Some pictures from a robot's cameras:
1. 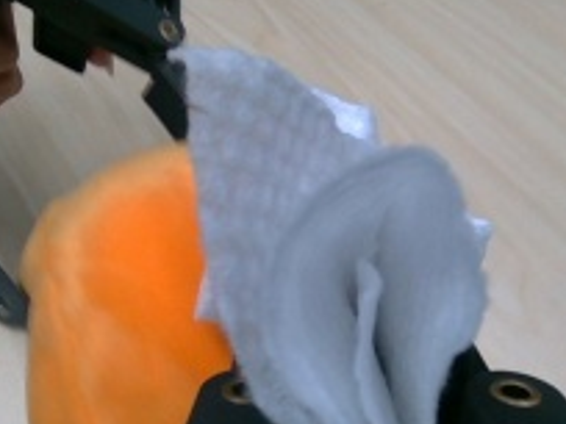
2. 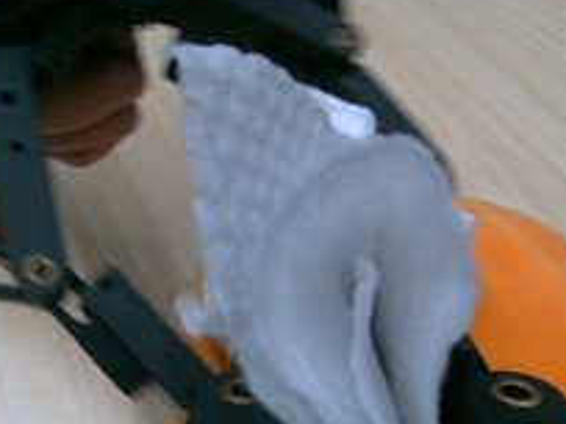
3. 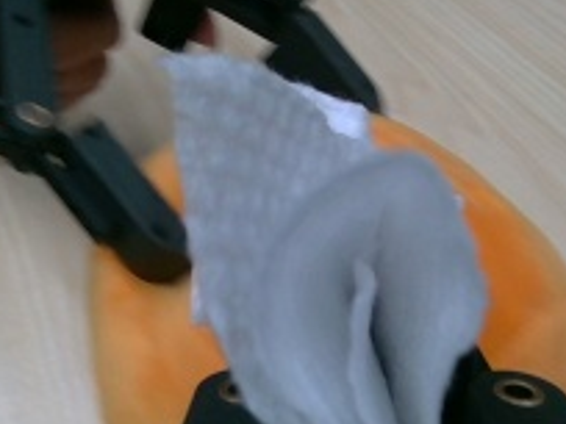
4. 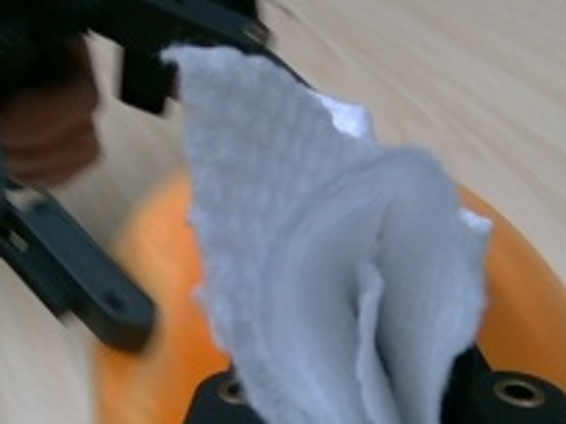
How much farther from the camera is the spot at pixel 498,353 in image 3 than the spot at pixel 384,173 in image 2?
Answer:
2.8 centimetres
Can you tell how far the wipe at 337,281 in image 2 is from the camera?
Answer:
7.7 centimetres
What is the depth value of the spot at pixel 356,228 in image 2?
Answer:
7.9 centimetres
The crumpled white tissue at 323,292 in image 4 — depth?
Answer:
7.3 centimetres
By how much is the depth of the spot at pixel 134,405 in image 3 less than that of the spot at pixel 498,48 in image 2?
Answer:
25.1 centimetres
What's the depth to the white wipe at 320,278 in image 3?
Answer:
7.5 centimetres
